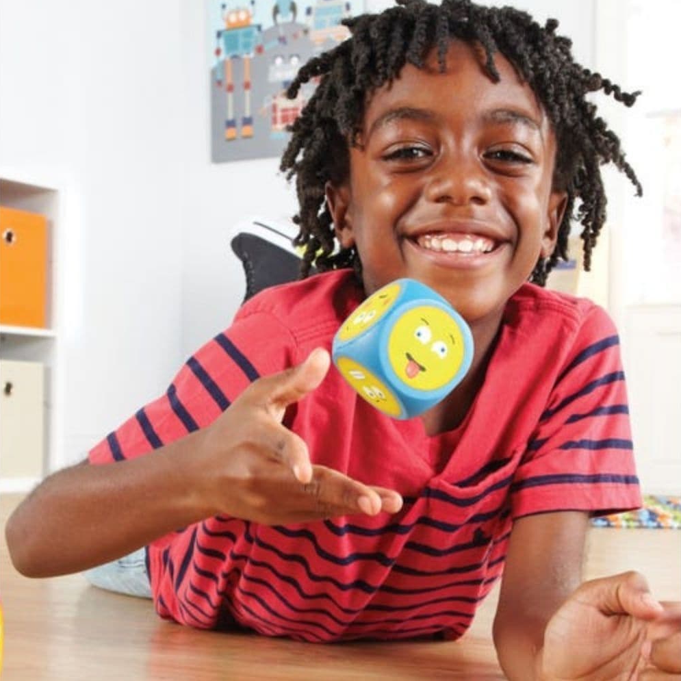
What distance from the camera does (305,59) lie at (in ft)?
10.7

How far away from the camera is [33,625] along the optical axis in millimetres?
974

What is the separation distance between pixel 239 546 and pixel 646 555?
37.9 inches

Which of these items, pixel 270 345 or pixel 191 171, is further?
pixel 191 171

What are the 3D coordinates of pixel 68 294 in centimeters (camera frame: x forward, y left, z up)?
(305, 81, 14)

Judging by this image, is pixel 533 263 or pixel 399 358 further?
pixel 533 263

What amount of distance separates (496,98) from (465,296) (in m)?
0.15

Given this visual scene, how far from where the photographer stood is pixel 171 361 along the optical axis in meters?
3.41

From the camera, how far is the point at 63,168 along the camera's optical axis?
3.02 m

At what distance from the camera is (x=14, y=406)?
2510mm

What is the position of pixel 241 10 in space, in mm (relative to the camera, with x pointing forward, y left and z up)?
(3328, 320, 1063)

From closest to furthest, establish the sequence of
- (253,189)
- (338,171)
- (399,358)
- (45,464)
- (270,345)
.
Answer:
(399,358)
(270,345)
(338,171)
(45,464)
(253,189)

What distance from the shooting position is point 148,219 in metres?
3.35

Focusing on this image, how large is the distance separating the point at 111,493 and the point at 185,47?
2.97m

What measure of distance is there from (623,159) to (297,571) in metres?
0.48

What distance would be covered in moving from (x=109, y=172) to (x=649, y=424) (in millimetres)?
1776

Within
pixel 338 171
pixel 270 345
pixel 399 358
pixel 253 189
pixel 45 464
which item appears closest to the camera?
pixel 399 358

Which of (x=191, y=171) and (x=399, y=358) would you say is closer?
(x=399, y=358)

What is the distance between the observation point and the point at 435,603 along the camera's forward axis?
889mm

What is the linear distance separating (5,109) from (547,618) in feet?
8.02

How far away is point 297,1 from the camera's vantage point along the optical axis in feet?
10.7

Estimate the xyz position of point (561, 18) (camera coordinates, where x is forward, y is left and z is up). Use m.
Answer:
(2.89, -0.62, 0.90)

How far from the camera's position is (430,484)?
0.79 m
